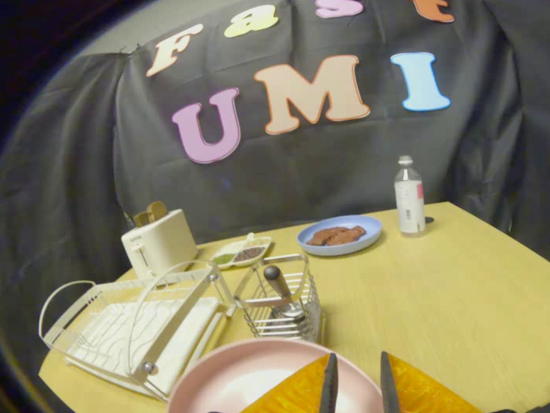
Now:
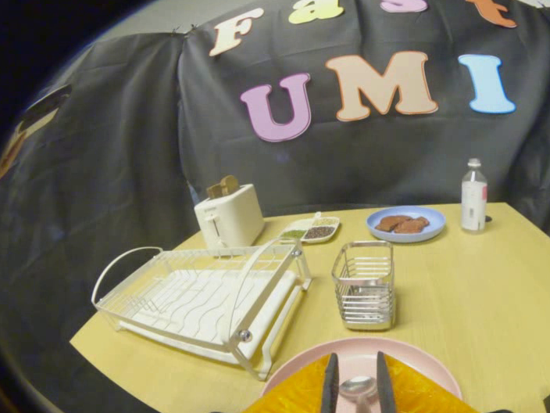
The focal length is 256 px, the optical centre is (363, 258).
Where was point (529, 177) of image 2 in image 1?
[471, 172]
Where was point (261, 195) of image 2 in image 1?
[192, 220]
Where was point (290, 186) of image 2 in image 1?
[225, 208]
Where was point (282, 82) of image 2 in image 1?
[211, 99]
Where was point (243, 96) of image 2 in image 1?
[174, 117]
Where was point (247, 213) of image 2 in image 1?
[175, 240]
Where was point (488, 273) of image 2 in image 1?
[432, 277]
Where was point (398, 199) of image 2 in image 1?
[335, 211]
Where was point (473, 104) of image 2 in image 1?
[406, 103]
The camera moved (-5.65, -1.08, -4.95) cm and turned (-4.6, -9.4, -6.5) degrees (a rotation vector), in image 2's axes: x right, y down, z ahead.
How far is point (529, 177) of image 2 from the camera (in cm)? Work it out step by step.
In image 1: (471, 172)
Lens distortion: too large to triangulate
Depth ≈ 70.4 cm
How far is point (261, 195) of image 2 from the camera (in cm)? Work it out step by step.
In image 1: (192, 220)
Lens distortion: too large to triangulate
Depth ≈ 92.6 cm
